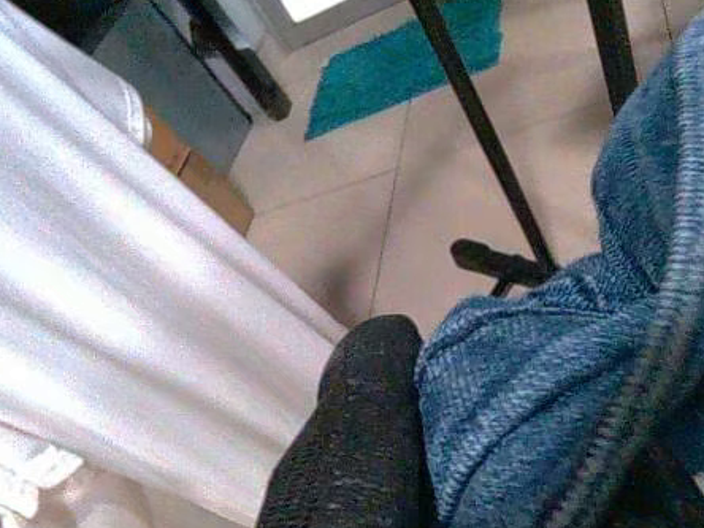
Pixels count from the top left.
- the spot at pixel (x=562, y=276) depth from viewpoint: 7.7 centimeters.
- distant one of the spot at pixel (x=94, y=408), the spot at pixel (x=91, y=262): The spot at pixel (x=91, y=262).
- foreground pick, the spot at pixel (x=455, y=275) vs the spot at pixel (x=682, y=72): The spot at pixel (x=682, y=72).
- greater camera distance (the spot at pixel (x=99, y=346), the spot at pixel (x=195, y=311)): The spot at pixel (x=195, y=311).
